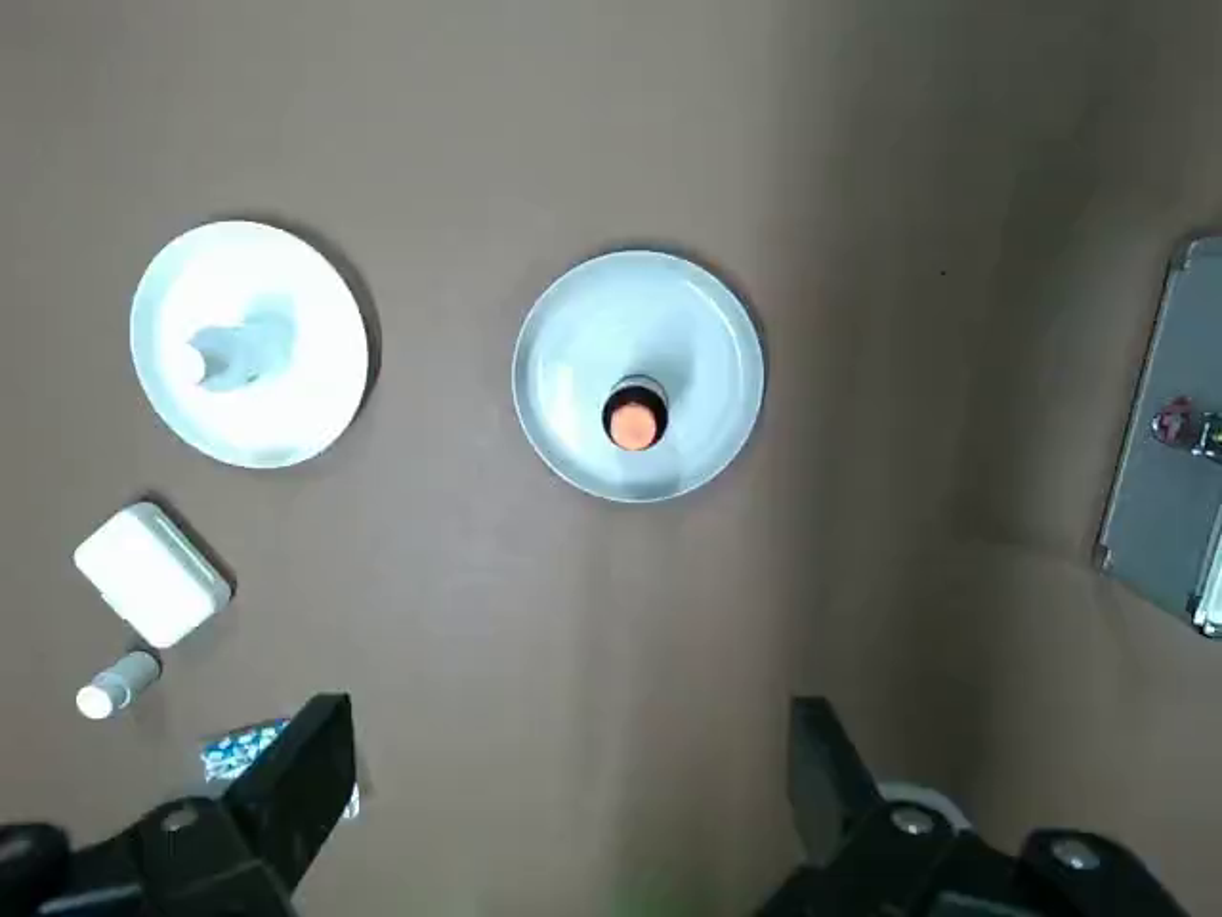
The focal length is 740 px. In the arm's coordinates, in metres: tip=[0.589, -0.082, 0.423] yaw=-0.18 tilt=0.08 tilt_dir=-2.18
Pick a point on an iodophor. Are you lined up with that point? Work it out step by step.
Iodophor: at (636, 415)
Spot straight below the gripper: (627, 446)
Offset right in the picture ≈ 0.007 m
Offset up in the picture ≈ 0.019 m
Picture right, in the arm's axes = (cos(yaw), sin(yaw)) = (cos(-0.18), sin(-0.18)) = (0.984, -0.179)
Picture up, in the arm's axes = (-sin(yaw), cos(yaw)) = (0.179, 0.984)
Move = offset right · picture right + offset up · picture up = 0.007 · (0.984, -0.179) + 0.019 · (0.179, 0.984) = (0.010, 0.017) m
Target = tip + move = (0.589, -0.082) + (0.010, 0.017) = (0.599, -0.065) m
Distance to move = √(0.010² + 0.017²) = 0.01972 m
Lined up (within 0.02 m)? 0.01972 < 0.02, so yes
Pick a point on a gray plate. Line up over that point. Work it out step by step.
Gray plate: at (709, 316)
Spot straight below the gripper: (627, 446)
Offset right in the picture ≈ 0.058 m
Offset up in the picture ≈ 0.081 m
Picture right, in the arm's axes = (cos(yaw), sin(yaw)) = (cos(-0.18), sin(-0.18)) = (0.984, -0.179)
Picture up, in the arm's axes = (-sin(yaw), cos(yaw)) = (0.179, 0.984)
Move = offset right · picture right + offset up · picture up = 0.058 · (0.984, -0.179) + 0.081 · (0.179, 0.984) = (0.072, 0.069) m
Target = tip + move = (0.589, -0.082) + (0.072, 0.069) = (0.661, -0.013) m
Distance to move = √(0.072² + 0.069²) = 0.100 m
Lined up already (within 0.02 m)? 0.100 ≥ 0.02, so no
